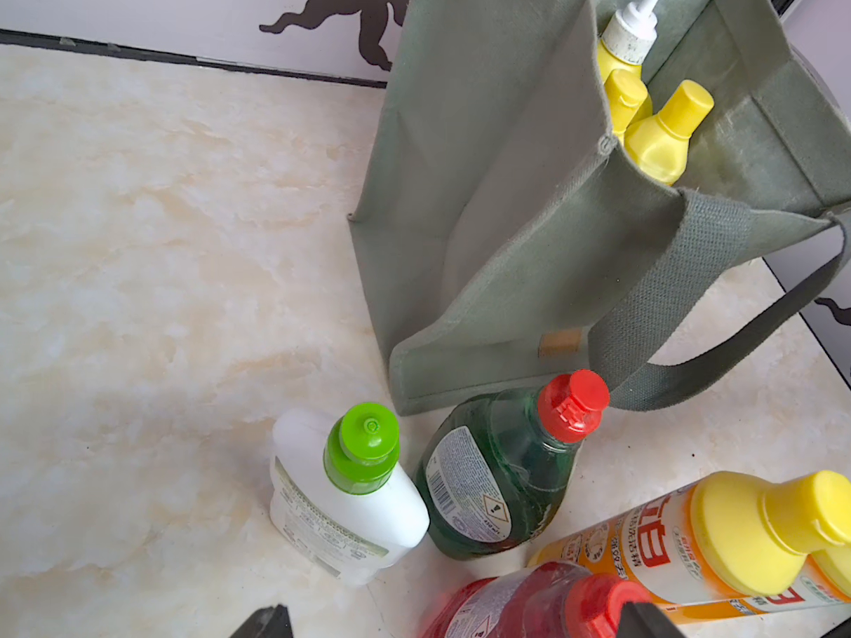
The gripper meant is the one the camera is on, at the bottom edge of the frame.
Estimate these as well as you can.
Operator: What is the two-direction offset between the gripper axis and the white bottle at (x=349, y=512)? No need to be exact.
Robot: It's 4 centimeters left and 6 centimeters down.
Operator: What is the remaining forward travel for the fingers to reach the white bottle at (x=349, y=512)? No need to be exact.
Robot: That'd be 9 centimeters.
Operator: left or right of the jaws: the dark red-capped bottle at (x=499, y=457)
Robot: Pretty sure it's right.
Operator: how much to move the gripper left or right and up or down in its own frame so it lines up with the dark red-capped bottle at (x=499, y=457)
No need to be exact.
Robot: Go 3 centimeters right and 6 centimeters down.
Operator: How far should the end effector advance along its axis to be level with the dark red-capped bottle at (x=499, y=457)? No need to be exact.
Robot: The dark red-capped bottle at (x=499, y=457): 14 centimeters.
